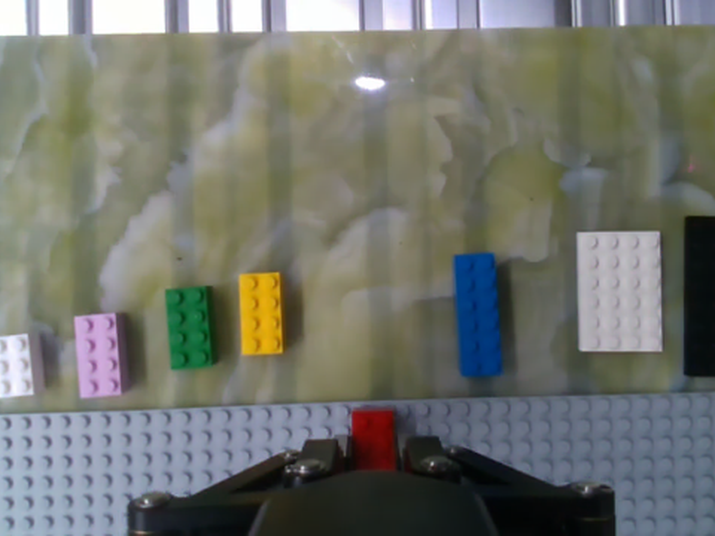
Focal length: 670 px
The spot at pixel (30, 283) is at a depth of 27.9 cm.
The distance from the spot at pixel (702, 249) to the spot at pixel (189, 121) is 21.3 cm.
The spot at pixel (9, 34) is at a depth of 28.3 cm.
